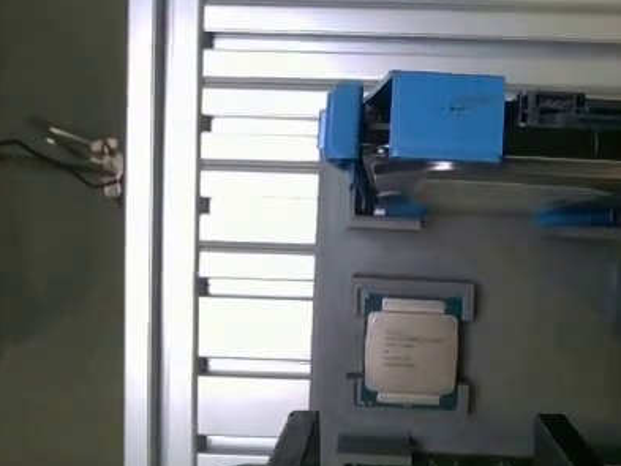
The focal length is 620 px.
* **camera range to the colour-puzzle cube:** Can't see any colour-puzzle cube.
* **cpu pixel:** 411,349
